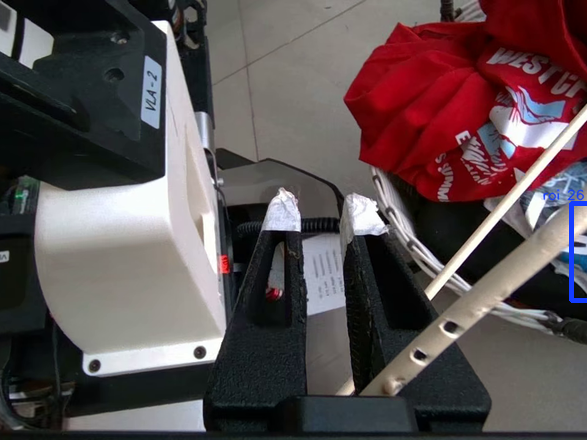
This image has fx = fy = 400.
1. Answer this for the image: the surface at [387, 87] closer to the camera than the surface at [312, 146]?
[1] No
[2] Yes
[2]
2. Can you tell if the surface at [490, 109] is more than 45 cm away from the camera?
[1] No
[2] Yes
[1]
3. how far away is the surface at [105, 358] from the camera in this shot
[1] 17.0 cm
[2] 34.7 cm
[2]
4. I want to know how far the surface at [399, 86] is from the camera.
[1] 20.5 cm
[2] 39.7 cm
[2]
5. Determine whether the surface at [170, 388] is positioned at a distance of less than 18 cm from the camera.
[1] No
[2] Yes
[1]
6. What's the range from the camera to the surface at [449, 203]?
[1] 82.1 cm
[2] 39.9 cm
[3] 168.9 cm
[2]
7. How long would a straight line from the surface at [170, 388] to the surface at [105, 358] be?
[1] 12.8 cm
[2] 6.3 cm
[2]
